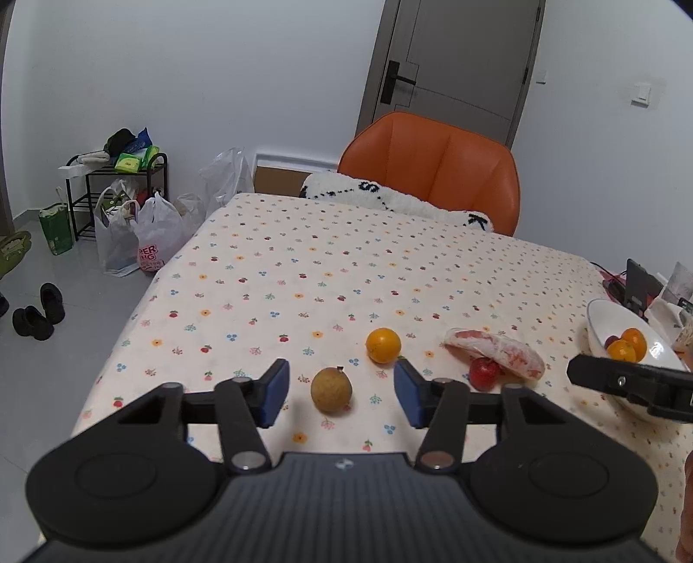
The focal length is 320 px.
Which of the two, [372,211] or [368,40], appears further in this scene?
[368,40]

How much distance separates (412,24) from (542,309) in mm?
1587

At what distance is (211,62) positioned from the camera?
122.3 cm

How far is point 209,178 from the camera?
134.8cm

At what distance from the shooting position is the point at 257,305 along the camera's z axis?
255 mm

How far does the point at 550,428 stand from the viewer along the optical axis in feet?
0.202

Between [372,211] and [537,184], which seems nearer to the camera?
[372,211]

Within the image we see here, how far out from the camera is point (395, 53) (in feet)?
4.177

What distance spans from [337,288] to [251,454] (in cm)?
23.9

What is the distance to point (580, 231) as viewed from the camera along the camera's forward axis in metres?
1.063

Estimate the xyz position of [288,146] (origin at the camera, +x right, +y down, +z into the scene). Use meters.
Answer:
(-0.290, -0.742, 1.542)

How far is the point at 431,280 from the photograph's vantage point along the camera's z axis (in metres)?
0.342

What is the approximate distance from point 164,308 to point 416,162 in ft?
2.468

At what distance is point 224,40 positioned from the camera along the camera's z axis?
116.5 centimetres

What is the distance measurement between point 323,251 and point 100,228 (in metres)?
1.464

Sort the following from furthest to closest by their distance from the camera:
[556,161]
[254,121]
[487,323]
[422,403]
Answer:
[254,121] > [556,161] > [487,323] > [422,403]

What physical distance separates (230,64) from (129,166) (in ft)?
2.360

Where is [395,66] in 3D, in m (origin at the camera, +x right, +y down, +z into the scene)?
(0.254, -1.114, 1.316)

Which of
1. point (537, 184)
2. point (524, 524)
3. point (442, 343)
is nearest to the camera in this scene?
point (524, 524)

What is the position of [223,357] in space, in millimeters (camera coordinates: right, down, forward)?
(-82, 46, 204)

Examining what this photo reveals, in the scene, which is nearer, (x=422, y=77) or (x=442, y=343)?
(x=442, y=343)

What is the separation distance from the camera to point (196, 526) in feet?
0.125

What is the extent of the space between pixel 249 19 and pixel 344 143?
0.857 m
